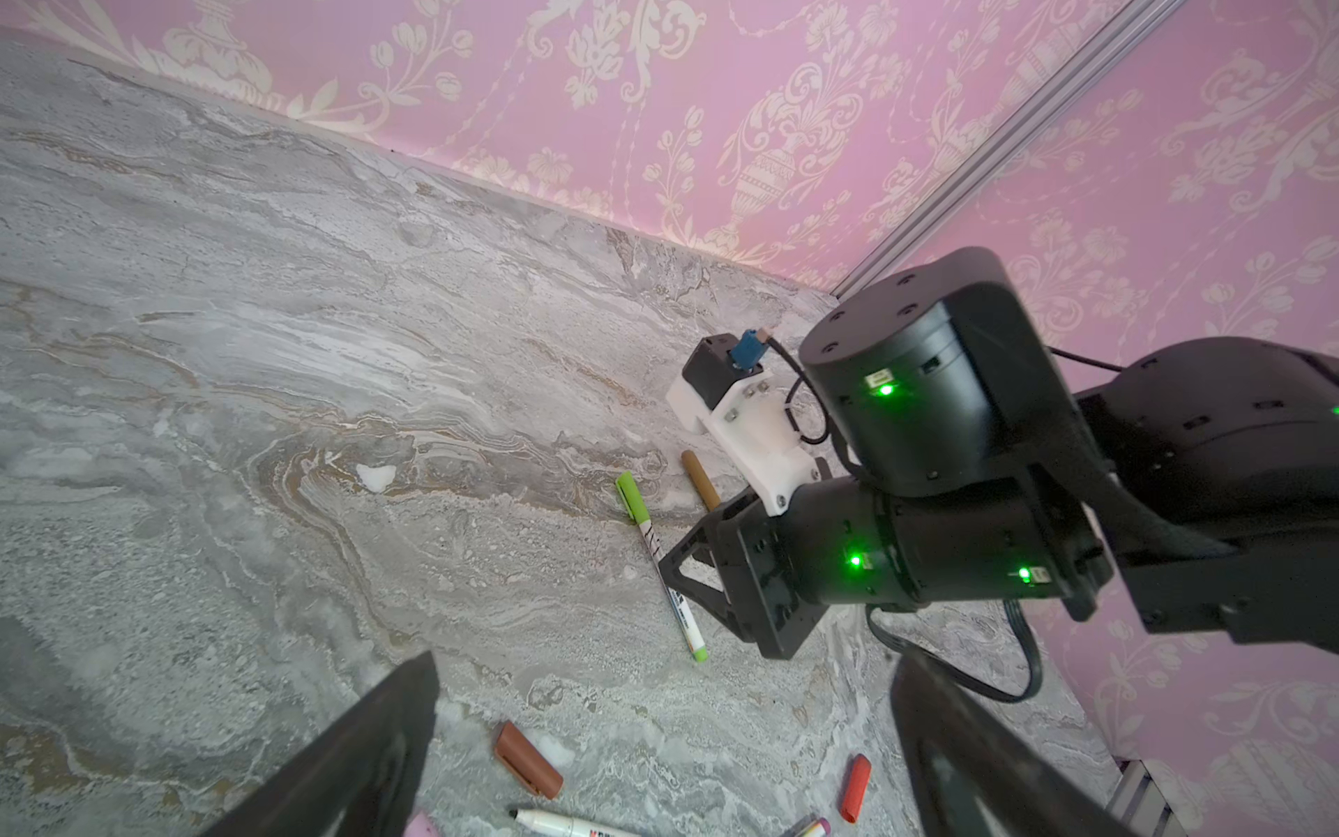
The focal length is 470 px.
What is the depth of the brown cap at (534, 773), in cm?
23.8
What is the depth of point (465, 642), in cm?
26.7
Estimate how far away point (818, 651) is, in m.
0.399
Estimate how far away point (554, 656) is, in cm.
28.7
